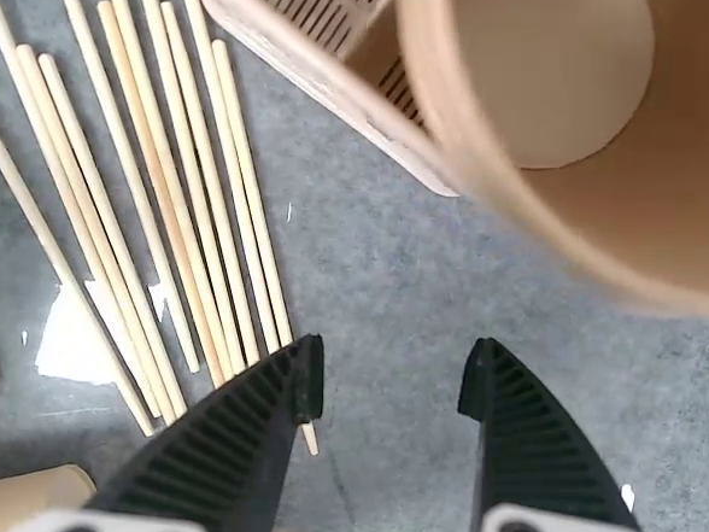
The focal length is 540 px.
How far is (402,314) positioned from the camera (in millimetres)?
258

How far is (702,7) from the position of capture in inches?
4.34

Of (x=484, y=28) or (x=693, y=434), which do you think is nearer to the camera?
(x=484, y=28)

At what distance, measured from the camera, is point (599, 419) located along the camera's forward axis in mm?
275

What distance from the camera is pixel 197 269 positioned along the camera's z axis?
0.25m

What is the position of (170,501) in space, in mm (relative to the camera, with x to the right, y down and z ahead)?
(-28, 35, 82)

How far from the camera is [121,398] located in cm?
26.2

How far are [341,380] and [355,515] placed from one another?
0.249ft

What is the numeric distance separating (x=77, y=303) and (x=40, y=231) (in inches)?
1.39

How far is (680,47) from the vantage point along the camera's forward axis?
0.12 meters

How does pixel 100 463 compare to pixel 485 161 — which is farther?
pixel 100 463

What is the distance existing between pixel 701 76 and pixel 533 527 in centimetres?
9.6

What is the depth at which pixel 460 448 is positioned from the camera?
27.5 cm

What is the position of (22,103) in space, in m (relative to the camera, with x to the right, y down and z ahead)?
(-0.139, -0.068, 0.228)

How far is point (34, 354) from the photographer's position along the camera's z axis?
0.834ft

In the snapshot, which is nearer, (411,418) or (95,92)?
(95,92)

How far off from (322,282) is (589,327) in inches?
5.14

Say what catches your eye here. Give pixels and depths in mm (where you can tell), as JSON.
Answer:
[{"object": "white paper scrap", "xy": [75, 329], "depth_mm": 252}, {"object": "basket", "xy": [310, 23]}]
